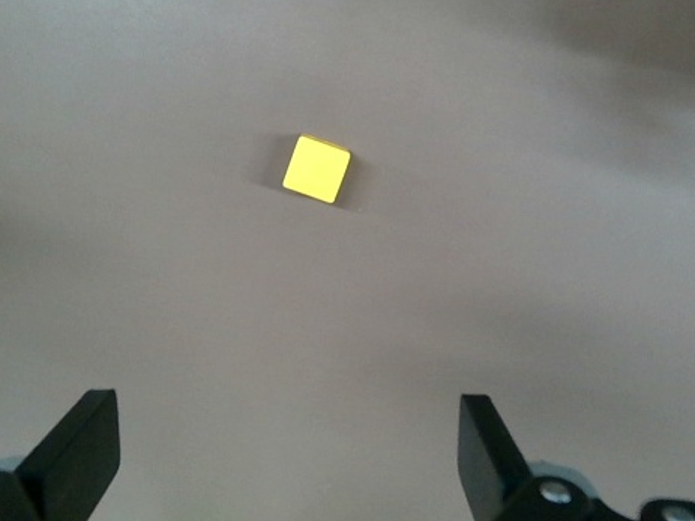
Operator: If I'm the end effector, what's the offset to the yellow block seen at (x=317, y=165) from my fingertips? Use cm. No need to be exact.
Robot: 0 centimetres right, 5 centimetres up, 37 centimetres forward
